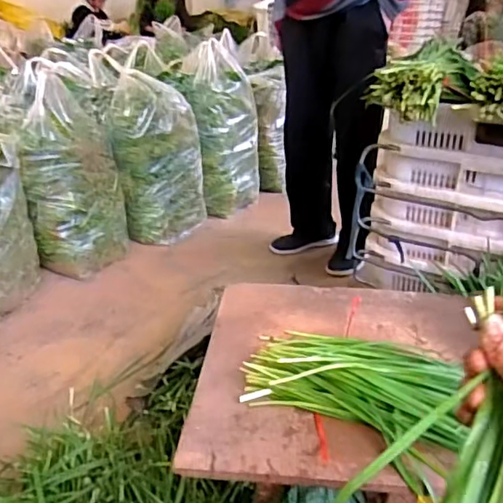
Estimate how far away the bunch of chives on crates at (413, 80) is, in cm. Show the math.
Edges: (367, 105), (461, 50)
Physical size ≈ 19.4 cm
Size in pixels = √((461 - 367)² + (105 - 50)²) = 109 px
Focal length ≈ 530 px
Distance from the camera = focal length · physical size / size in pixels = 530 · 19.4 / 109 = 94.3 cm
